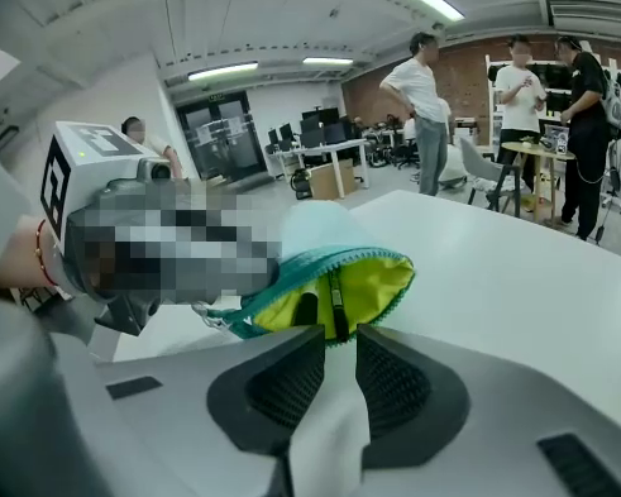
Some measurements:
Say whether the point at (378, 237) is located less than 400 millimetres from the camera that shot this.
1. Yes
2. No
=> 1
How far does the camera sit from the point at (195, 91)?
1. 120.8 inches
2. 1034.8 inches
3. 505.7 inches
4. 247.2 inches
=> 1
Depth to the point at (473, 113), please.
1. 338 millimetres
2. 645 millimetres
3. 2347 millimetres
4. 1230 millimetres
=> 3
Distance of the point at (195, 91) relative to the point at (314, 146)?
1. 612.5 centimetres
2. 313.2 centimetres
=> 2
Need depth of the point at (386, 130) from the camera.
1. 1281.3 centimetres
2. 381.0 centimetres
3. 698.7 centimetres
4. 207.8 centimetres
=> 2
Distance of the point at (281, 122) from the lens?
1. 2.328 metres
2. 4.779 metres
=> 2
